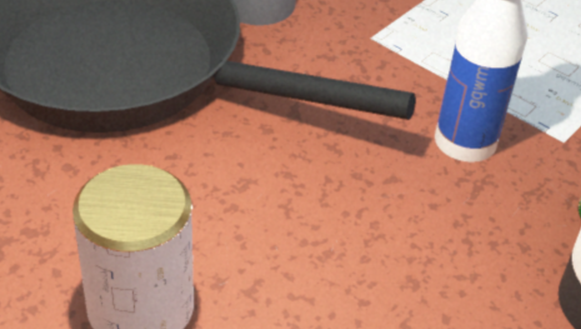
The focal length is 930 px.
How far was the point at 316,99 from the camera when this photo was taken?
758 millimetres

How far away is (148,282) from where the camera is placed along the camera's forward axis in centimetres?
58.4

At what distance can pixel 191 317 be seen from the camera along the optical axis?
0.658 m

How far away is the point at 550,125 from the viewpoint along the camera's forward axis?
82.6cm

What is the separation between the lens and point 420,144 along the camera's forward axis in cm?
79.9

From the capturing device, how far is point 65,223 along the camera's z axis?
712 mm

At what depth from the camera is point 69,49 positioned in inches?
33.79

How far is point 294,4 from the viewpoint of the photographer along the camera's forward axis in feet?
3.029
